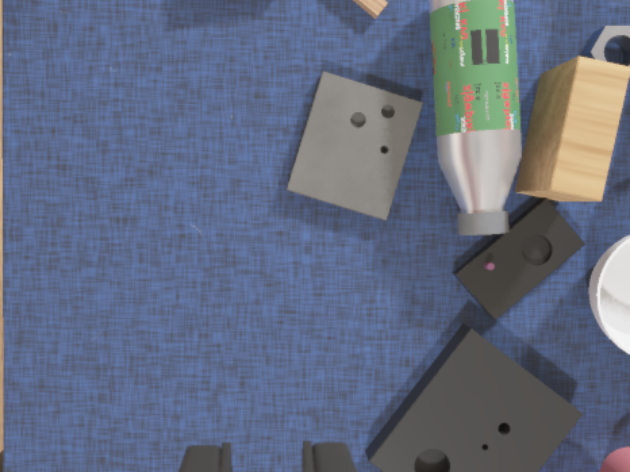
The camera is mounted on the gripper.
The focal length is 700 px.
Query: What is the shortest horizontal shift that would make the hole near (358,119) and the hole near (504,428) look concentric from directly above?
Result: 22cm
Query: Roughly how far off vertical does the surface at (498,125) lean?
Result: 79 degrees
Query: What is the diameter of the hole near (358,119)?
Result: 1cm
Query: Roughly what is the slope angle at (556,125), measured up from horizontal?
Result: 90 degrees
